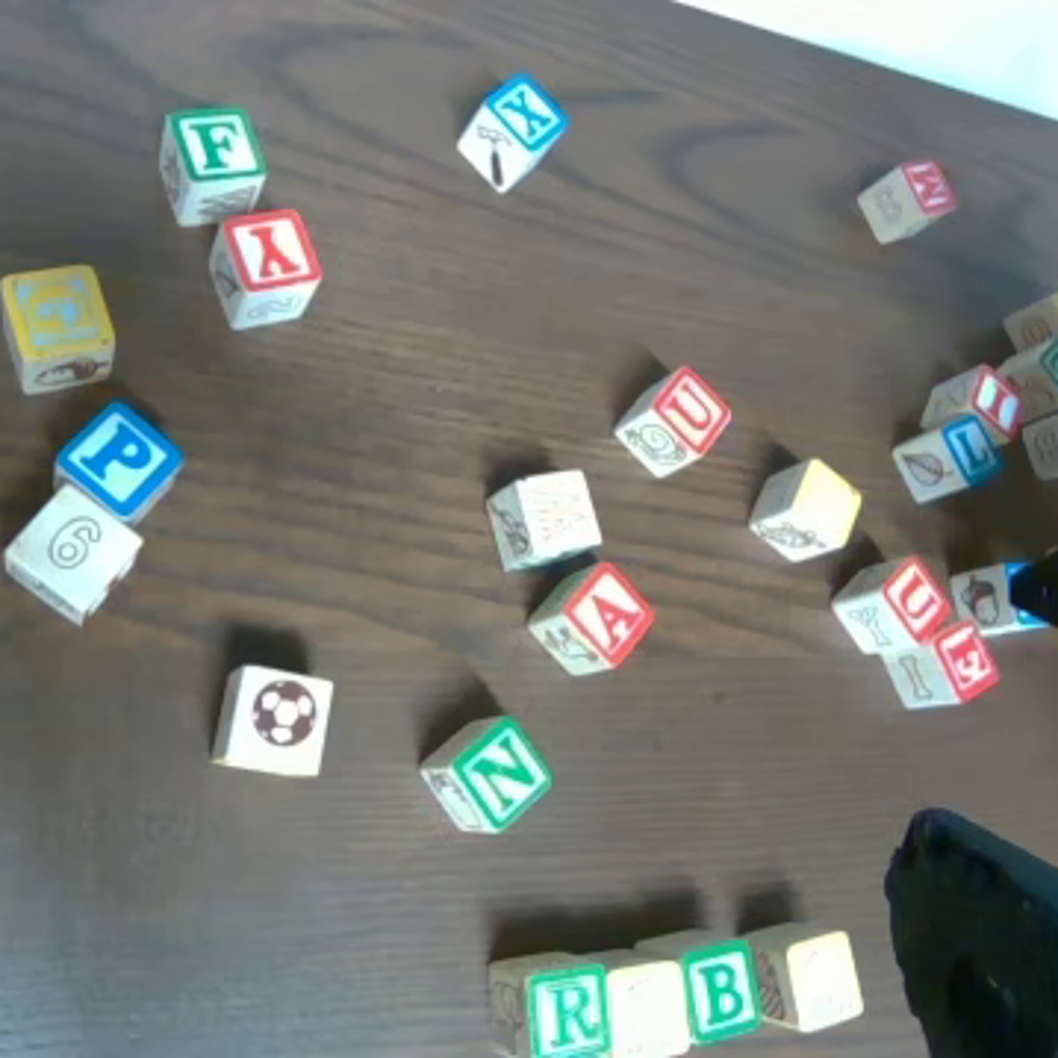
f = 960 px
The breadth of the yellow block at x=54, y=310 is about 3 centimetres.
